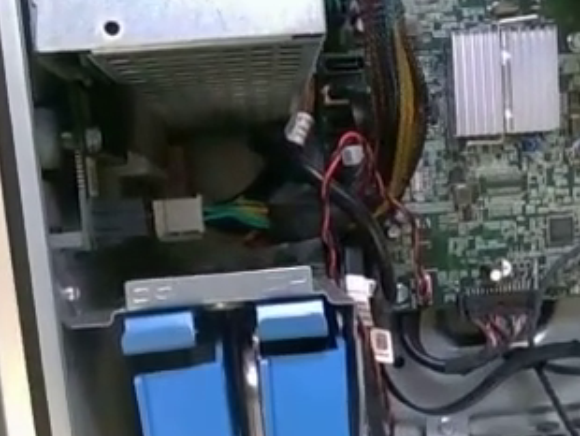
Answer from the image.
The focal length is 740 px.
distance camera the surface at (x=58, y=208)
Give it in m. Number only.
=> 0.184
From where the camera sits, does the surface at (x=292, y=339) lie nearer than the surface at (x=539, y=25)?
=> yes
distance the surface at (x=201, y=49) and the disk at (x=309, y=405)
Give it in m. Number only.
=> 0.086
